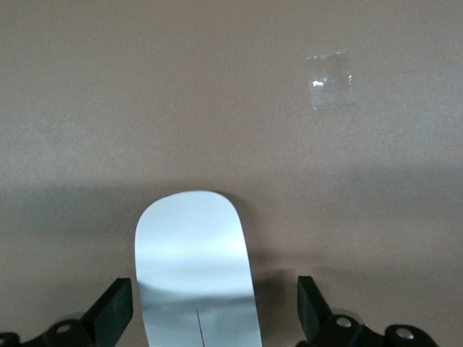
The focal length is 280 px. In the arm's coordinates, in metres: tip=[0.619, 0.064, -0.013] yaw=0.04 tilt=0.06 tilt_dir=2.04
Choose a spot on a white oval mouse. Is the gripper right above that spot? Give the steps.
White oval mouse: at (195, 281)
Where the gripper would land: (216, 282)
Gap right in the picture ≈ -0.009 m
Gap up in the picture ≈ 0.009 m
Picture right, in the arm's axes = (cos(yaw), sin(yaw)) = (cos(0.04), sin(0.04)) = (0.999, 0.040)
Picture up, in the arm's axes = (-sin(yaw), cos(yaw)) = (-0.040, 0.999)
Move = gap right × picture right + gap up × picture up = -0.009 × (0.999, 0.040) + 0.009 × (-0.040, 0.999) = (-0.009, 0.009) m
New position = tip + move = (0.619, 0.064) + (-0.009, 0.009) = (0.610, 0.073) m
Distance to move = √((-0.009)² + 0.009²) = 0.013 m
Lined up (within 0.02 m)? 0.013 < 0.02, so yes
